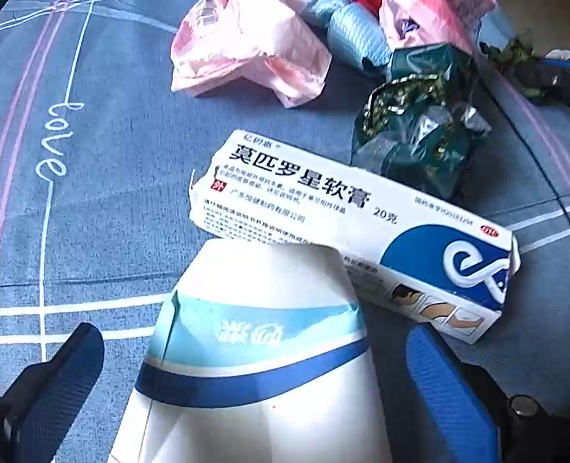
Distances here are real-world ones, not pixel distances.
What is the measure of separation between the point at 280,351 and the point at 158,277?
0.070 metres

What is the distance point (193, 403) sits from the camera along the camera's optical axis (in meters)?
0.103

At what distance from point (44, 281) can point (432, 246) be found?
166 millimetres

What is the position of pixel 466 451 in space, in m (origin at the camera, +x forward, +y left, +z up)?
(0.071, -0.044, -0.052)

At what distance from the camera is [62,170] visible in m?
0.176

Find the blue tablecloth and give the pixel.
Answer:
(36, 208)

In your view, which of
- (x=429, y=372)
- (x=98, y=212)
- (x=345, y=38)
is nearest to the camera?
(x=429, y=372)

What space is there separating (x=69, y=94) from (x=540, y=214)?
0.301 meters

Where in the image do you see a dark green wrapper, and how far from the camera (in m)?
(417, 122), 0.151 m

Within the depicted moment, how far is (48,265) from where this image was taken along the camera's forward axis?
149 mm

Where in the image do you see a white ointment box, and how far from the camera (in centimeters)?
(356, 226), 14.3 centimeters

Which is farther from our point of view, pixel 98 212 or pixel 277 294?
pixel 98 212

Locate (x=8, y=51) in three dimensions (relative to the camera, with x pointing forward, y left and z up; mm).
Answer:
(236, 238, 157)

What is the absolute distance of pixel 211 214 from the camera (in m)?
0.151

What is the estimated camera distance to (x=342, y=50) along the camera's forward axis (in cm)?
20.7

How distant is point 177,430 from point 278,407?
3.1cm

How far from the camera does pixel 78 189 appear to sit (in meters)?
0.171

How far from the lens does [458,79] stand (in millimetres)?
155

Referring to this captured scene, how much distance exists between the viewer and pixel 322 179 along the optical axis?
15.2 cm

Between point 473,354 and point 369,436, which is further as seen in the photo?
point 473,354
